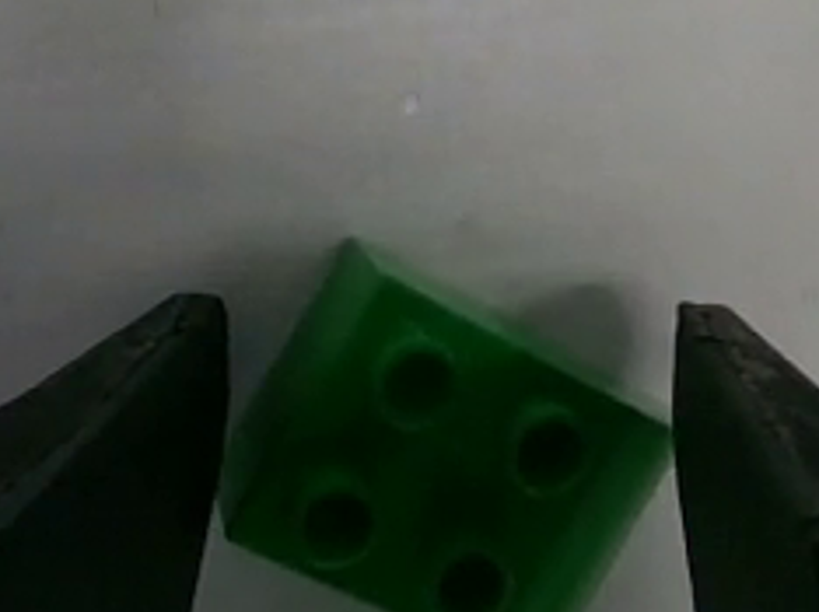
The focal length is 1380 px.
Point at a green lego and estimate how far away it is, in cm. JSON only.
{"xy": [428, 463], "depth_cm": 13.8}
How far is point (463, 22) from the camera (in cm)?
15.3
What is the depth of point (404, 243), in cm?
15.5
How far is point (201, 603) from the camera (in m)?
0.156
